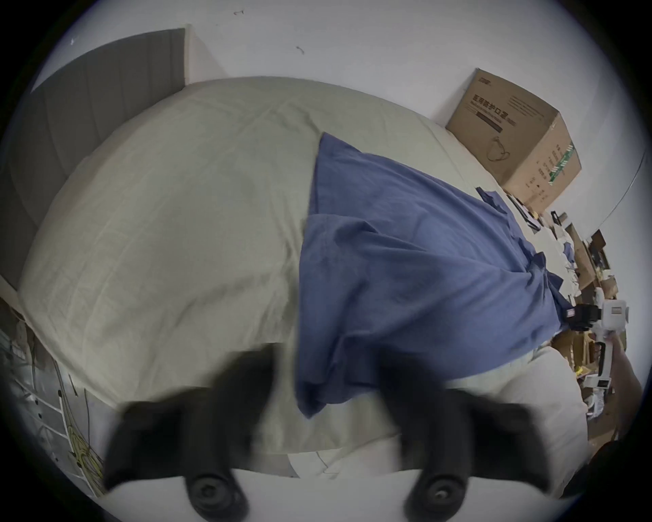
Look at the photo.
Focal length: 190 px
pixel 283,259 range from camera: 17 centimetres
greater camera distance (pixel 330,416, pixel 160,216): pixel 160,216
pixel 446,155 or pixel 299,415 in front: pixel 299,415
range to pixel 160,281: 13 centimetres
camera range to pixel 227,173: 21 centimetres
